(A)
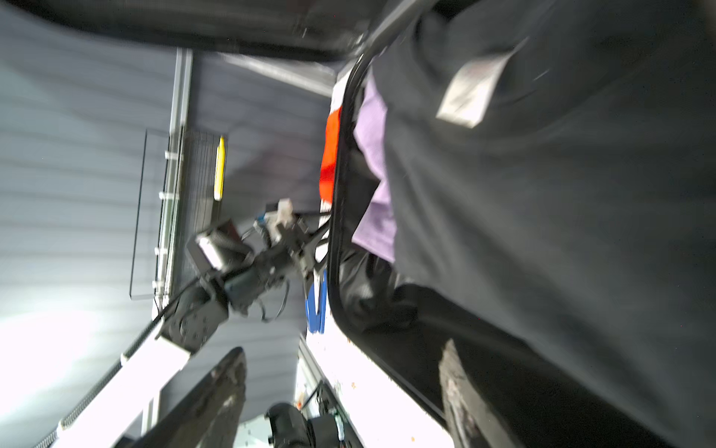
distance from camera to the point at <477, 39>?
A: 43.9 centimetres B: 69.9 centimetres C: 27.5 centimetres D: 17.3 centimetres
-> D
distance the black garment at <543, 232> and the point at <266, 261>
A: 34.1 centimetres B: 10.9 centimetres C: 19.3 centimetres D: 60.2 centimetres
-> A
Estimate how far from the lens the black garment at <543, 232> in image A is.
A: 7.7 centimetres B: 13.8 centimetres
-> B
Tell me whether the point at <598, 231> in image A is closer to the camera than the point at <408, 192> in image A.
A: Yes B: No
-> A
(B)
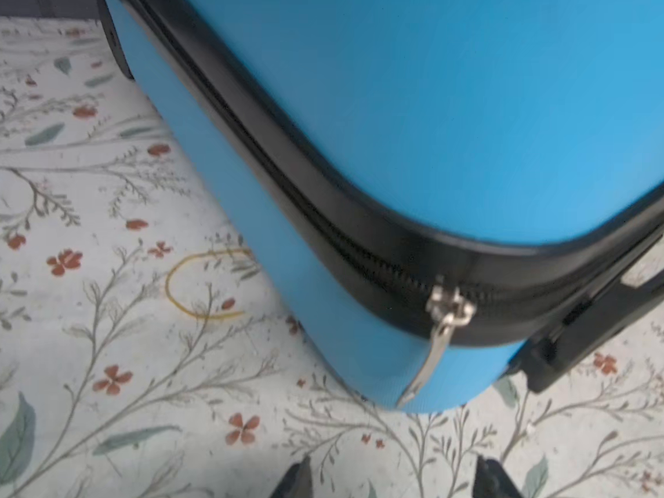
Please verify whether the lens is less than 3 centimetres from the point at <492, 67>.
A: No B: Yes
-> A
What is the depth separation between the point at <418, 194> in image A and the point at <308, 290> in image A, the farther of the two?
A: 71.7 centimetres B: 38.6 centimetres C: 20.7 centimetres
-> B
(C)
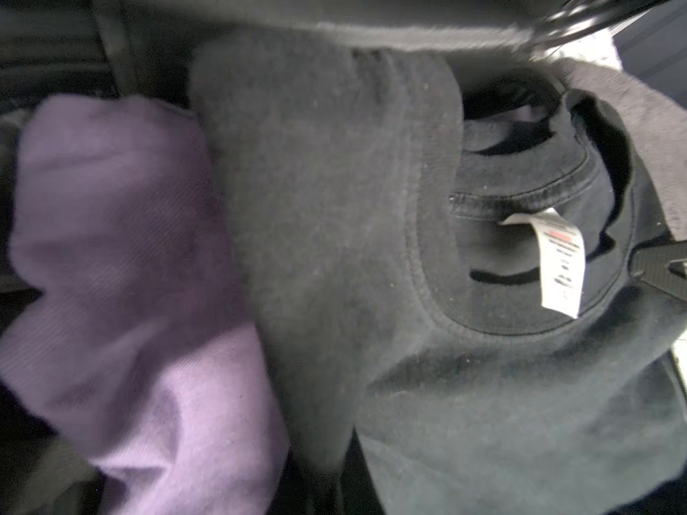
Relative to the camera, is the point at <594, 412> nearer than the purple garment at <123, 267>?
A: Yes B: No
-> B
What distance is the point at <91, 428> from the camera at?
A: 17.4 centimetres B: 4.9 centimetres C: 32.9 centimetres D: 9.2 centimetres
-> D
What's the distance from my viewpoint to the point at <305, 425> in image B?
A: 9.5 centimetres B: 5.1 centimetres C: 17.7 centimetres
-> C
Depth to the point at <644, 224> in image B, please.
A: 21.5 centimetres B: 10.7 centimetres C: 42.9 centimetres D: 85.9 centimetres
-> B
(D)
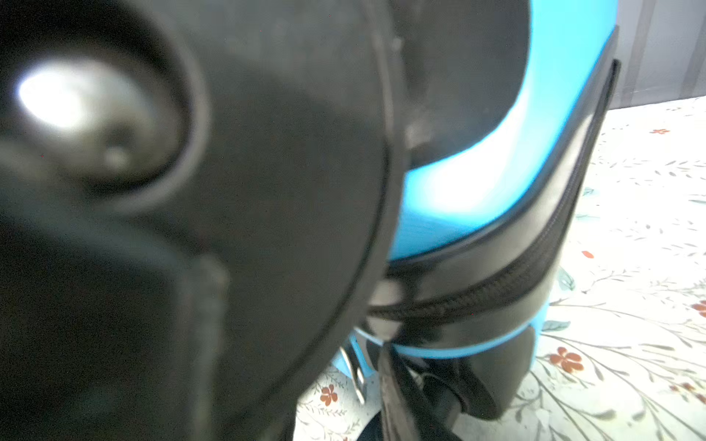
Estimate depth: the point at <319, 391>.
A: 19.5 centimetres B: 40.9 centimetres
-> A
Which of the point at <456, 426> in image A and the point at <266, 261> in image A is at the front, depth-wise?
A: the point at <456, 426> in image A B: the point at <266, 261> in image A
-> A
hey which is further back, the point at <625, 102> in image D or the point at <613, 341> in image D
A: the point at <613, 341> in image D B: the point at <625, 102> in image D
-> B
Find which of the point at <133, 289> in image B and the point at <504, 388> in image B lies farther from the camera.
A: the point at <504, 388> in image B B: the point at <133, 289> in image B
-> B
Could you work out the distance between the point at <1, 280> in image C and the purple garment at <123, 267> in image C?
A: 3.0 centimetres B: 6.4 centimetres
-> A
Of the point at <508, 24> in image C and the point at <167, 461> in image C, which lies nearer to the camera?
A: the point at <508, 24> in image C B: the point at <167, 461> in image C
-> B
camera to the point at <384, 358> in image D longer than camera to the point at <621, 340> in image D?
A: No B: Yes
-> A
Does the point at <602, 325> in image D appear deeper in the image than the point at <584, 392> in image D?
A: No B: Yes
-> B
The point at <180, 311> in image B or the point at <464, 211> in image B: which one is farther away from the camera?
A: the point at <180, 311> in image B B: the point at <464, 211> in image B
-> A
